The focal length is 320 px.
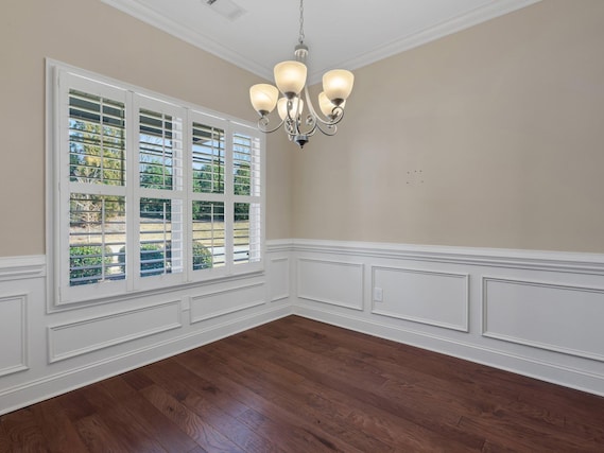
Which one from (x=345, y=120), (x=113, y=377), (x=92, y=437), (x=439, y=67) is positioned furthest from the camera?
(x=345, y=120)

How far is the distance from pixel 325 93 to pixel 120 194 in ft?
5.62

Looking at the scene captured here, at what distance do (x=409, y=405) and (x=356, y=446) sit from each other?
57 cm

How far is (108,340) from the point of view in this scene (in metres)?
2.44

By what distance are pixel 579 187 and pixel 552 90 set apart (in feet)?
2.48

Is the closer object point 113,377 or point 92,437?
point 92,437

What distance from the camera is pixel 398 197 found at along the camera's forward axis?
3.25m

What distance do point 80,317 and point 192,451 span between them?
4.31 ft

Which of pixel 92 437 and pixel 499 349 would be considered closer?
pixel 92 437

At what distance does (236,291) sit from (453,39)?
3177mm

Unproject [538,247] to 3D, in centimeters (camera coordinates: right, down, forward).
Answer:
(183, 17, 258)

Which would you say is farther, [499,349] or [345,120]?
[345,120]

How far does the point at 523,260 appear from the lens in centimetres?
262

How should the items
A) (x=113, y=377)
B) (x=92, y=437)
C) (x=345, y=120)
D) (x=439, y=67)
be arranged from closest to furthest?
1. (x=92, y=437)
2. (x=113, y=377)
3. (x=439, y=67)
4. (x=345, y=120)

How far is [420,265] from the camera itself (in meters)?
3.12

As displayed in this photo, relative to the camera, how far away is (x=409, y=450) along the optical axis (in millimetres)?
1780

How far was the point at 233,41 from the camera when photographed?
312 cm

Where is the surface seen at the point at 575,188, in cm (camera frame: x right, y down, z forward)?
(200, -28, 244)

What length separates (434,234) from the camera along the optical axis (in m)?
3.05

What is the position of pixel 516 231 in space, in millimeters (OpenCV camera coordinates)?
(1720, 44, 2658)

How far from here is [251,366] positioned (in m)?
2.68

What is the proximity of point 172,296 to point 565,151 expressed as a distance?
3.37 m

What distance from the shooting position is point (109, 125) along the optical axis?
237 centimetres
